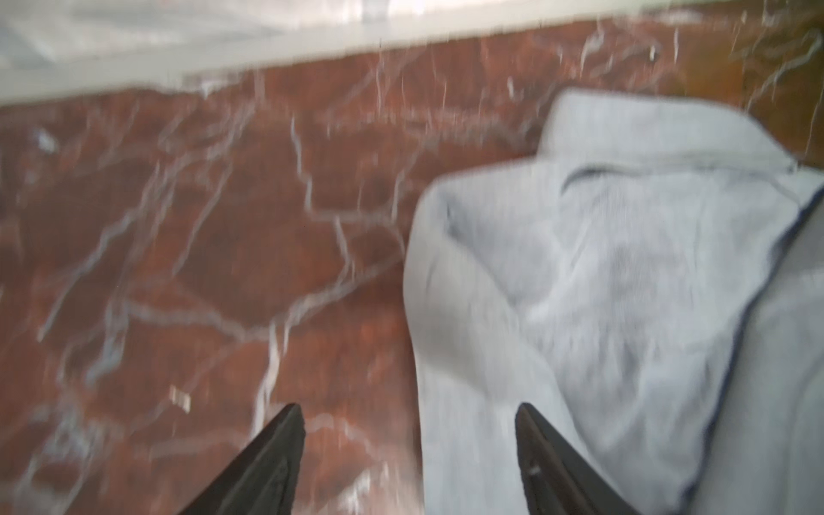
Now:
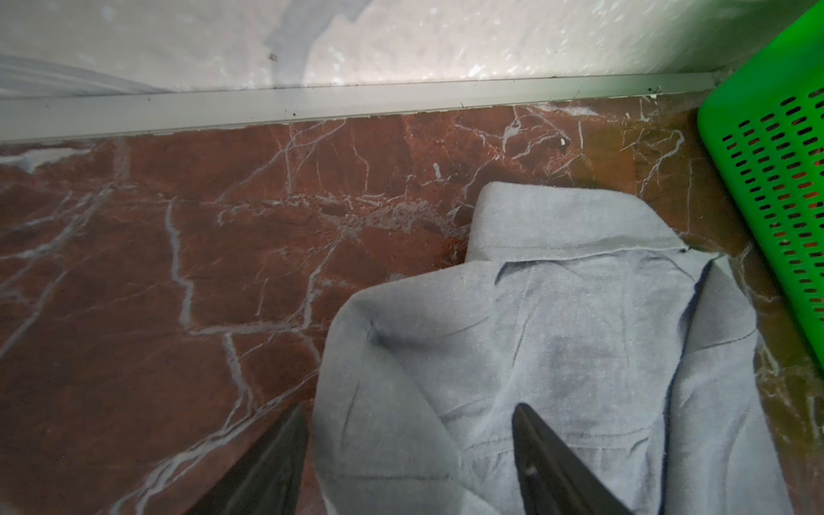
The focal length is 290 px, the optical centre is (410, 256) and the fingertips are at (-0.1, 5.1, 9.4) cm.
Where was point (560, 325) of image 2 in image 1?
[625, 233]
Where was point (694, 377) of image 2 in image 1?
[780, 301]
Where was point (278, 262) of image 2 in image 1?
[371, 166]
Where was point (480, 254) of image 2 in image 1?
[549, 157]
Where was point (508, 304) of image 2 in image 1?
[573, 210]
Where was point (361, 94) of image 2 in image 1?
[439, 20]
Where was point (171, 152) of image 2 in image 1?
[291, 79]
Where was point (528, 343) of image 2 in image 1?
[590, 248]
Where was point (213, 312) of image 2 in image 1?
[326, 203]
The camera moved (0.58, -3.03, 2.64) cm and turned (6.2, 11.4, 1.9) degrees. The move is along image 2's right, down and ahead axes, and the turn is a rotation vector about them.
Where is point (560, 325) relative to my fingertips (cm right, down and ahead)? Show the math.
In image 1: (625, 233)
Lens distortion: small, but non-square pixels can throw off triangulation
Depth by eye ≈ 14.6 cm
Right of the camera ≈ 7.6 cm
Down from the camera ≈ 3.2 cm
From the fingertips = (right, down, depth) - fingertips = (7.6, 3.2, 14.6) - (-0.1, 5.1, 9.4) = (7.7, -1.9, 5.2) cm
Is that point where the fingertips would close? no
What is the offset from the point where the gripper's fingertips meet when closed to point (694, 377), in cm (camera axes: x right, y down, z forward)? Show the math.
In image 1: (780, 301)
Lens distortion: small
With the camera's turn undone = (780, 301) rotated by (-6.2, -11.4, -1.9) degrees = (664, 313)
Disparity in y = 313 - 377 = -64 px
Pixels from centre = 313 - 256 = 57 px
Depth = (focal length · move down - pixels from centre · move ahead) / disparity = (290 · (-3.03) - 57 · 2.64) / (-64) = (-878.7 - 150.48) / (-64) = -1029.18 / (-64) = 16.1 cm
Right of the camera ≈ 15.8 cm
Down from the camera ≈ 6.3 cm
From the fingertips = (right, down, depth) - fingertips = (15.8, 6.3, 16.1) - (-0.1, 5.1, 9.4) = (15.9, 1.2, 6.7) cm
Is that point where the fingertips would close? no
